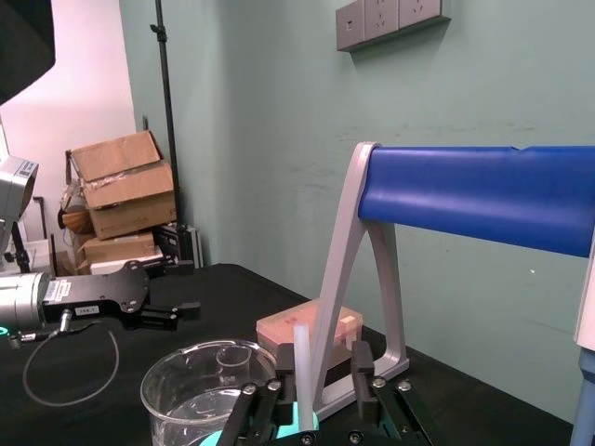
Question: In this picture, how far from the camera is the spot at pixel 102,394? No need to be exact.
Answer: It's 418 mm away.

Question: Which is the far one, the spot at pixel 290,164 or the spot at pixel 201,28?
Answer: The spot at pixel 201,28 is farther.

Question: Would you say the spot at pixel 470,289 or the spot at pixel 95,97 is farther from the camera?
Answer: The spot at pixel 95,97 is the more distant one.

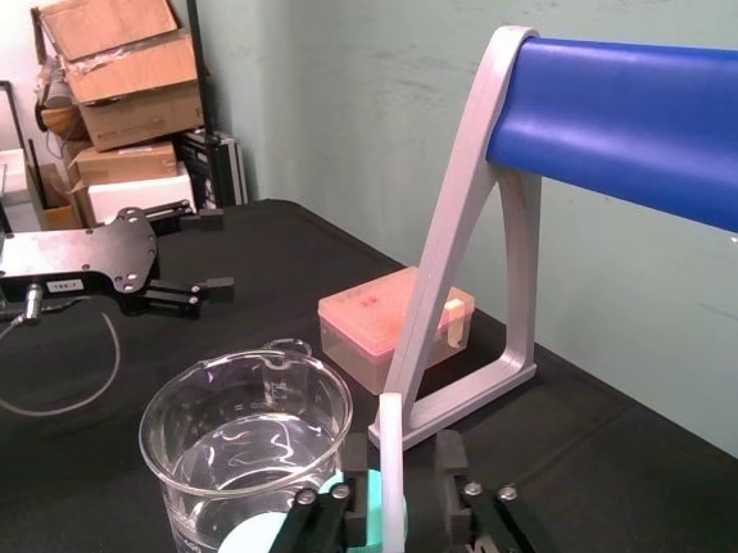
Question: In this picture, how far from the camera is the spot at pixel 655,529? No need to be exact.
Answer: It's 309 mm away.

Question: Which is the far one, the spot at pixel 365,357 or the spot at pixel 285,37?
Answer: The spot at pixel 285,37 is farther.

Question: Would you say the spot at pixel 185,143 or the spot at pixel 547,271 is farther from the camera?
Answer: The spot at pixel 185,143 is the more distant one.

